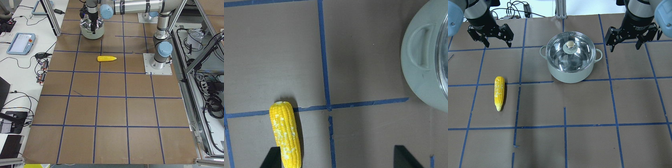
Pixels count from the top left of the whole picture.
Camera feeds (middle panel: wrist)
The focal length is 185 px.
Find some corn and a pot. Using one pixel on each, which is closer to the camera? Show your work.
Corn: at (285, 137), depth ≈ 37.9 cm
Pot: at (424, 67), depth ≈ 28.7 cm
Depths: 28.7 < 37.9
Closer to the camera: pot
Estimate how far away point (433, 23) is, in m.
0.29
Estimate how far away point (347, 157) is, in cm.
43.9
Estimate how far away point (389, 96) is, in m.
0.42
